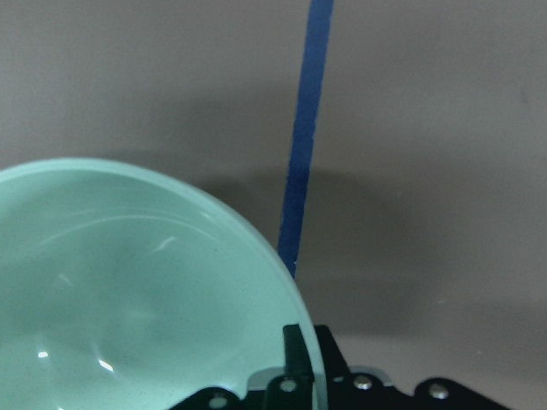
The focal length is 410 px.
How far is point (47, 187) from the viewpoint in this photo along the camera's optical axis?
162 mm

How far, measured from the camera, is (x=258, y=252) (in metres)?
0.174

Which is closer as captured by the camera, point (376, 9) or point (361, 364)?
point (376, 9)

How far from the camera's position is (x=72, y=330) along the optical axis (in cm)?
18.6

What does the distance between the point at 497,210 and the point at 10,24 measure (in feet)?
0.753

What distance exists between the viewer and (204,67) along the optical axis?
0.175 metres

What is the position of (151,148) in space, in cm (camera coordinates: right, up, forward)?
(-5.5, 2.6, 18.3)

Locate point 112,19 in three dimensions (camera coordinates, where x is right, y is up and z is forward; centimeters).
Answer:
(-6.9, 8.0, 17.5)

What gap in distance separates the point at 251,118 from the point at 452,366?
0.147 meters

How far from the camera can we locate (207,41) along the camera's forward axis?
0.568 feet

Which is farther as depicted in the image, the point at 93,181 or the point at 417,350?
the point at 417,350

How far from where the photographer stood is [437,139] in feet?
0.570

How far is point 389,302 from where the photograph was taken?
18.6cm

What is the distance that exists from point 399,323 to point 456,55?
0.121m

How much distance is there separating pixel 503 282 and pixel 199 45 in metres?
0.170

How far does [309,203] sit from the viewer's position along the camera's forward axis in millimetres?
181

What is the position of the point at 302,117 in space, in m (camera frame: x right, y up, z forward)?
(0.013, 0.038, 0.176)

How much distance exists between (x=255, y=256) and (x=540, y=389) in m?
0.148

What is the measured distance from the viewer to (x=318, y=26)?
0.171 m

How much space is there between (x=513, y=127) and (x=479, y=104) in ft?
0.058

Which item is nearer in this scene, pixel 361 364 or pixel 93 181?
pixel 93 181
